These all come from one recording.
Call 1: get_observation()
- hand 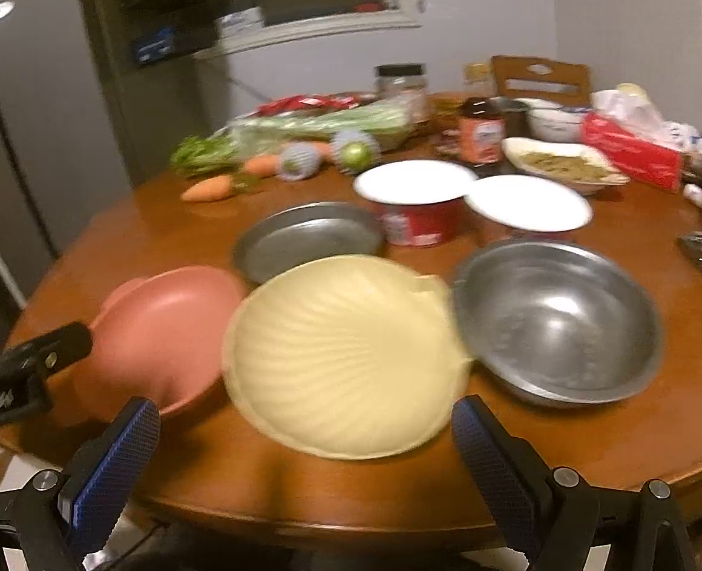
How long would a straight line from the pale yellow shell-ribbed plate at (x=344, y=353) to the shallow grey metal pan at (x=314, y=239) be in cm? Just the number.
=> 16.0
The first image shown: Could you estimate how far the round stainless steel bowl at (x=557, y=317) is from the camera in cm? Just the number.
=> 24.4
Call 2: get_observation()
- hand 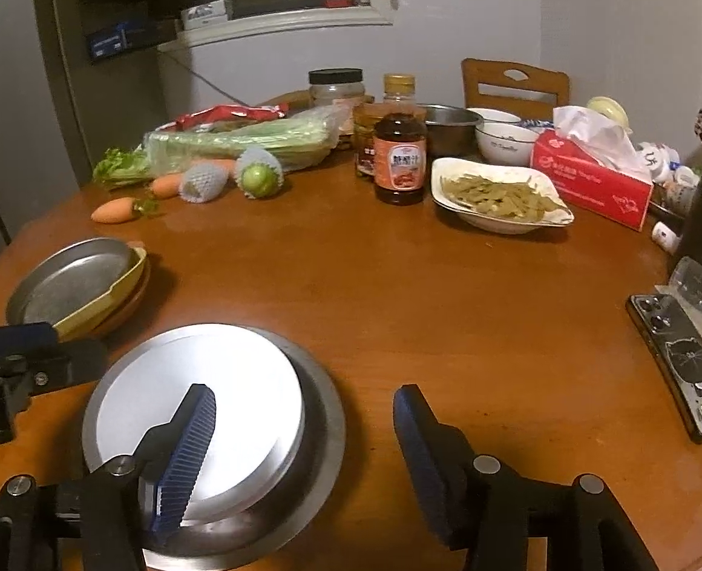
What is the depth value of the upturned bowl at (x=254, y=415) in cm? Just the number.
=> 14.9
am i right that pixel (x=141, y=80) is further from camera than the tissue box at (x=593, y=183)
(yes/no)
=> yes
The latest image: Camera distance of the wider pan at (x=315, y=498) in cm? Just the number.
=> 13.7
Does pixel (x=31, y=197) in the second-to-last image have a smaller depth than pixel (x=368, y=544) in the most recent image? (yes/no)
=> no
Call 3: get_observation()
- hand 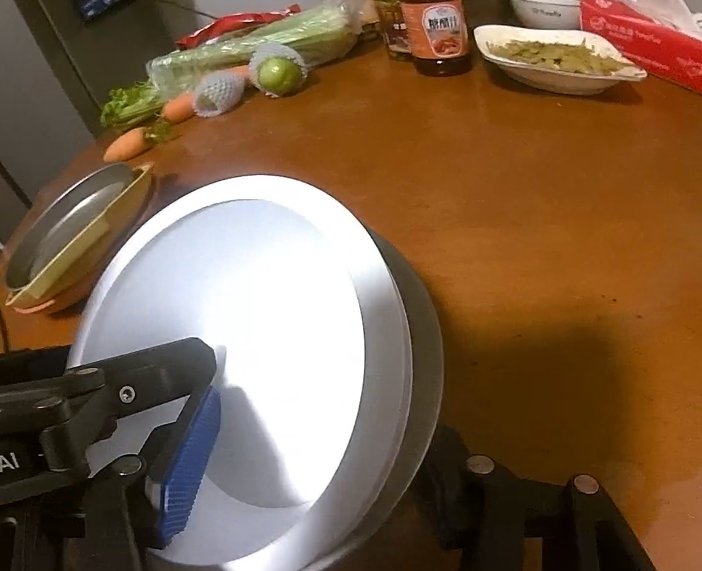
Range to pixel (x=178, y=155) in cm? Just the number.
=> 34.0
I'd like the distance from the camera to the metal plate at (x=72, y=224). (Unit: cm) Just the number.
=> 25.3
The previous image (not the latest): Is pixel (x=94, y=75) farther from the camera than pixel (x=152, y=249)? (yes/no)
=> yes
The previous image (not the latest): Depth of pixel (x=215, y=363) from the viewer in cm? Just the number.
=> 17.3
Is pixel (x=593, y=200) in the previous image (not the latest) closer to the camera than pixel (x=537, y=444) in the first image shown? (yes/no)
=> no
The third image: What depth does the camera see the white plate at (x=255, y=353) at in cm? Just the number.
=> 11.9
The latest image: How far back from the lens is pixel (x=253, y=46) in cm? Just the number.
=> 37.1
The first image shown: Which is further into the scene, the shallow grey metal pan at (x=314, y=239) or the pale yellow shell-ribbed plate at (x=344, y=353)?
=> shallow grey metal pan
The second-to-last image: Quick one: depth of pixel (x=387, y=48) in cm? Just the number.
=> 121.5
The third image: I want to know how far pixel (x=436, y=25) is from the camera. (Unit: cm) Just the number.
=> 27.9
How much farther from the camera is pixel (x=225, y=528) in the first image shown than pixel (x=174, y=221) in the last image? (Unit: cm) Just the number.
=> 6.1
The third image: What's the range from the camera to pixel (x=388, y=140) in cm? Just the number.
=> 25.9
